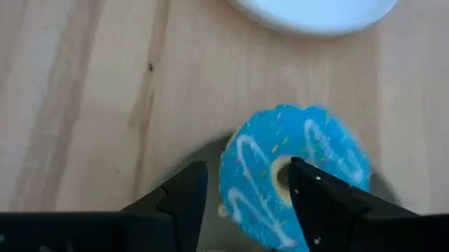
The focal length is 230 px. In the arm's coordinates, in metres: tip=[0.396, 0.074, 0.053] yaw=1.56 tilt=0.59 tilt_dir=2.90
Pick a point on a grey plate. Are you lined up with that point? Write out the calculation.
Grey plate: pixel (222, 236)
Spot straight below the gripper: (244, 166)
Offset right in the picture ≈ -0.005 m
Offset up in the picture ≈ -0.046 m
Picture right, in the arm's axes = (cos(yaw), sin(yaw)) = (cos(1.56), sin(1.56)) = (0.011, 1.000)
Picture up, in the arm's axes = (-sin(yaw), cos(yaw)) = (-1.000, 0.011)
Move = offset right × picture right + offset up × picture up = -0.005 × (0.011, 1.000) + (-0.046) × (-1.000, 0.011) = (0.046, -0.006) m
Goal = tip + move = (0.396, 0.074) + (0.046, -0.006) = (0.442, 0.068) m
Distance to move = √(0.046² + (-0.006)²) = 0.046 m
Lined up (within 0.02 m)? 0.046 ≥ 0.02, so no
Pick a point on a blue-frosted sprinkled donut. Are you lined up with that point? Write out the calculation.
Blue-frosted sprinkled donut: pixel (289, 131)
Spot straight below the gripper: (244, 166)
Offset right in the picture ≈ 0.023 m
Offset up in the picture ≈ 0.017 m
Picture right, in the arm's axes = (cos(yaw), sin(yaw)) = (cos(1.56), sin(1.56)) = (0.011, 1.000)
Picture up, in the arm's axes = (-sin(yaw), cos(yaw)) = (-1.000, 0.011)
Move = offset right × picture right + offset up × picture up = 0.023 × (0.011, 1.000) + 0.017 × (-1.000, 0.011) = (-0.017, 0.023) m
Goal = tip + move = (0.396, 0.074) + (-0.017, 0.023) = (0.379, 0.097) m
Distance to move = √((-0.017)² + 0.023²) = 0.029 m
Lined up (within 0.02 m)? 0.029 ≥ 0.02, so no
